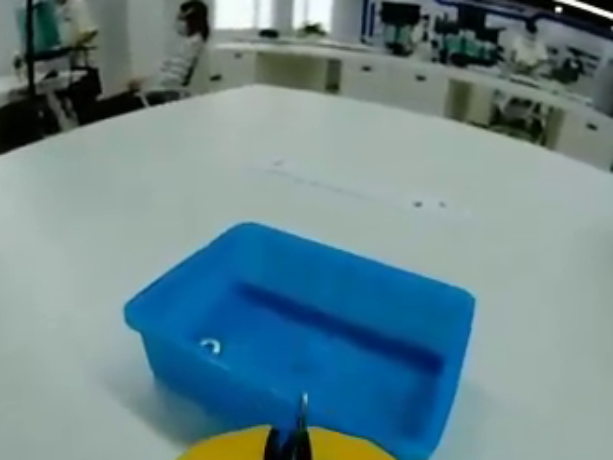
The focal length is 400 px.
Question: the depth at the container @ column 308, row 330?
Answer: Depth: 0.257 meters.

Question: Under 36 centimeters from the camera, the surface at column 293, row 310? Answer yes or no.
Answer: Yes

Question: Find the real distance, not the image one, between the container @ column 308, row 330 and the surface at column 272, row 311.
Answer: It comes to 0.030 meters.

